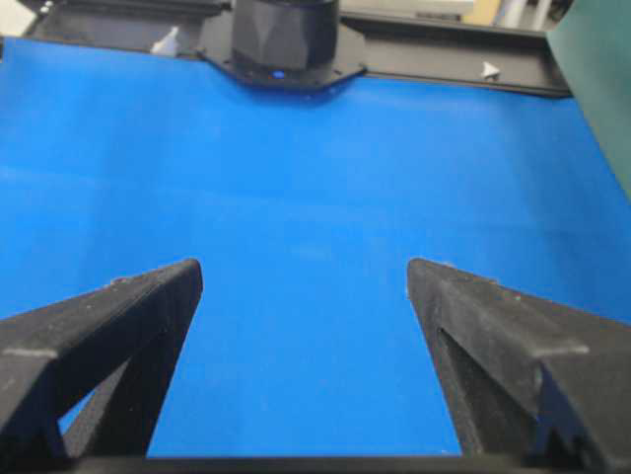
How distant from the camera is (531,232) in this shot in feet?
1.955

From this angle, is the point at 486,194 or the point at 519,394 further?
the point at 486,194

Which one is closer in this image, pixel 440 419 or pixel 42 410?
pixel 42 410

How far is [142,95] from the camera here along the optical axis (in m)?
0.683

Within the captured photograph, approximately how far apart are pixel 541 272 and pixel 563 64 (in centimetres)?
39.3

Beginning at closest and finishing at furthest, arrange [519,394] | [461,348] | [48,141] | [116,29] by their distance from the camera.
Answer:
[519,394] → [461,348] → [48,141] → [116,29]

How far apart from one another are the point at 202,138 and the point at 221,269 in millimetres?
180

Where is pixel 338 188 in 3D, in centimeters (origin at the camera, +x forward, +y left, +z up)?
(60.9, -2.5, 5.4)

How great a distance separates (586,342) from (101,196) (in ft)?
1.705

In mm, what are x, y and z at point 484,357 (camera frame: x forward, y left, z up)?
(118, -32, -21)

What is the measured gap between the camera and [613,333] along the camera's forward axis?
101 millimetres

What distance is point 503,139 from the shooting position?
70.2 centimetres

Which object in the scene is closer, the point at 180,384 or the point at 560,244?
the point at 180,384

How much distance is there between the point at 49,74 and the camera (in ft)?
2.265

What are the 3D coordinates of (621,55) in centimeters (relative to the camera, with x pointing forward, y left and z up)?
(71.0, -34.3, 21.0)

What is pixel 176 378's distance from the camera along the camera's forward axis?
0.437m

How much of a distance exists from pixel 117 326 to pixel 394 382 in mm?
369

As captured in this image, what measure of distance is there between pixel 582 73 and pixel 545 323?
2.518 ft

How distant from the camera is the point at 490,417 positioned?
0.123 meters

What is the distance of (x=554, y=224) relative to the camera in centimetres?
60.7

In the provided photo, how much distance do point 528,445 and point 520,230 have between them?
51.0 cm

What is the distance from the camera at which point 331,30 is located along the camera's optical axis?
28.68 inches

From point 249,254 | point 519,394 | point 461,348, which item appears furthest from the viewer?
point 249,254
